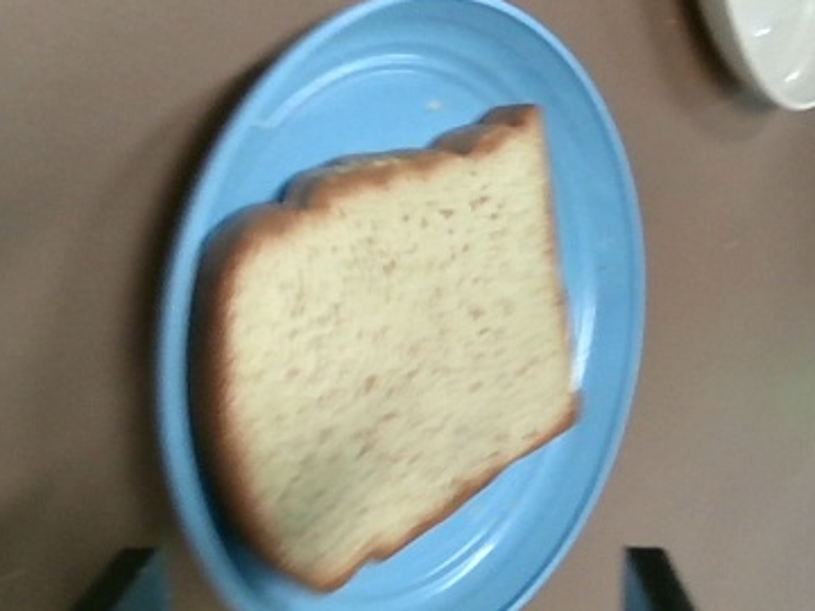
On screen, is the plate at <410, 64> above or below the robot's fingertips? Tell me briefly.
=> The plate at <410, 64> appears above the robot's fingertips in the image.
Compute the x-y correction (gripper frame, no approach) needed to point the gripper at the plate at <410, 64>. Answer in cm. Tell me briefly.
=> Move 0.2 cm to the left and 10.6 cm up.
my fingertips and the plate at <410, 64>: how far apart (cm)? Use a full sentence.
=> The distance separating the plate at <410, 64> from the fingertips is 14.8 cm.
